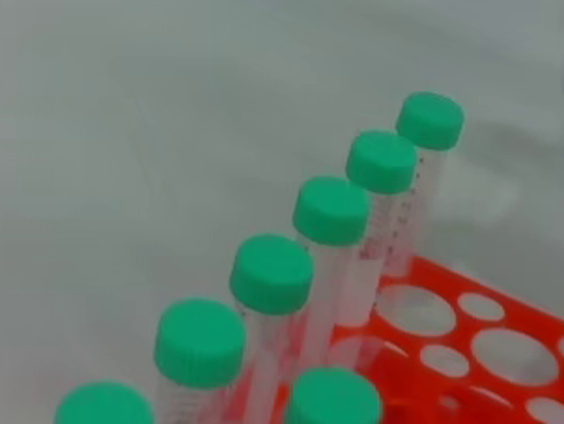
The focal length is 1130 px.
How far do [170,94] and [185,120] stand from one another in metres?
0.026

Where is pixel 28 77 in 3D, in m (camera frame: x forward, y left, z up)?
(0.583, 0.131, 0.070)

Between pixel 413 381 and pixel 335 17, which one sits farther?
pixel 335 17

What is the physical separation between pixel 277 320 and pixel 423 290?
0.483 feet

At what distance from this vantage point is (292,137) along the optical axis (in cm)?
58.1

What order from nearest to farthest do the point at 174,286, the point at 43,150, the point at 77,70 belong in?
the point at 174,286, the point at 43,150, the point at 77,70

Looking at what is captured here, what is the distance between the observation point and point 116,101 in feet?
1.901

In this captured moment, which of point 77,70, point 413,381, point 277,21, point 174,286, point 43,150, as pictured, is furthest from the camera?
point 277,21

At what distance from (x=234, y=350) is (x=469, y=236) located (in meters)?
0.288

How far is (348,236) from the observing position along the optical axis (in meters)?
0.322

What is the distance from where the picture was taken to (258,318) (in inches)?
11.66

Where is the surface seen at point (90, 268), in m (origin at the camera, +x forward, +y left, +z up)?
(0.465, 0.079, -0.023)

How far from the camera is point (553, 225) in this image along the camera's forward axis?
55.5 centimetres

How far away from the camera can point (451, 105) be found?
1.240ft

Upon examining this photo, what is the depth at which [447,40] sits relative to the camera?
2.336 feet

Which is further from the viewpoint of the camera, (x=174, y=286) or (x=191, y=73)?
(x=191, y=73)

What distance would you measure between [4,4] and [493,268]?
0.320m

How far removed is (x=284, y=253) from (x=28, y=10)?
15.66 inches

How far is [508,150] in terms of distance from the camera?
1.998 feet

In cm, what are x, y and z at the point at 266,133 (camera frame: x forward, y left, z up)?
(57.9, 0.8, 4.0)

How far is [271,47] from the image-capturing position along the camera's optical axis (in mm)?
662

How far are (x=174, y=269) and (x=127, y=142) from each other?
100 millimetres

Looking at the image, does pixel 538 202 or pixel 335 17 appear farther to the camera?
pixel 335 17
